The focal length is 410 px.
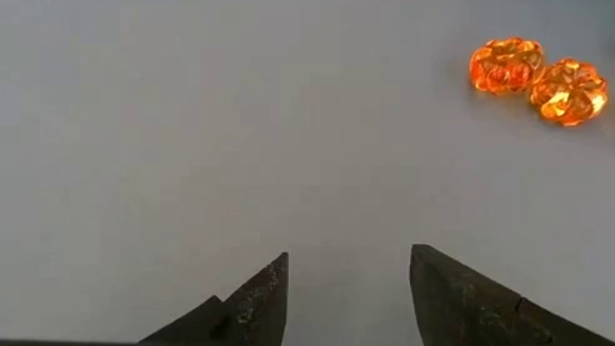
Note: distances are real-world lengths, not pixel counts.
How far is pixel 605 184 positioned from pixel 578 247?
2.8cm

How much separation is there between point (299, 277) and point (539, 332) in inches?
3.20

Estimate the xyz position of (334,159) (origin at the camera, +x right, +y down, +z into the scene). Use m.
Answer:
(0.010, -0.005, 0.147)

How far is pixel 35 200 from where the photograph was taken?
13.7cm

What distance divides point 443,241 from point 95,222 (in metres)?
0.118

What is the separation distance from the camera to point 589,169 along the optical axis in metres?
0.150

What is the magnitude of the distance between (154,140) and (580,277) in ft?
0.512

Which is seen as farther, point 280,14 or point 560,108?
point 280,14

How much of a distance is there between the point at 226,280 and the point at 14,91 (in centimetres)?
10.9

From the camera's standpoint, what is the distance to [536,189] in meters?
0.146

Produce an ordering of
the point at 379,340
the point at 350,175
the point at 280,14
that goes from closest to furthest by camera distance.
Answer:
the point at 379,340
the point at 350,175
the point at 280,14

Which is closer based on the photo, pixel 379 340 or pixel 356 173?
pixel 379 340

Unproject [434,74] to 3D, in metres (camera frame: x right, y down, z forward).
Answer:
(0.050, -0.039, 0.163)

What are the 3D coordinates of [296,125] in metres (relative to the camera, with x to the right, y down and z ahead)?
(-0.004, -0.018, 0.152)

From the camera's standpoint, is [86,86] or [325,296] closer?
[325,296]

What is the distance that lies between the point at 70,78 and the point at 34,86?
0.044 feet

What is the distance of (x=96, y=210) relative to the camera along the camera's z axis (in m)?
0.137

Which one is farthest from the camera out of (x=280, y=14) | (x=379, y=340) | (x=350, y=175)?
(x=280, y=14)

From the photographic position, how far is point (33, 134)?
0.146 metres

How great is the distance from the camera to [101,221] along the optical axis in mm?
135

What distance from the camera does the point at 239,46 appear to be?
164 mm

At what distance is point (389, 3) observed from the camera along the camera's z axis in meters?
0.175

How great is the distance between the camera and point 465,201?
0.143 m
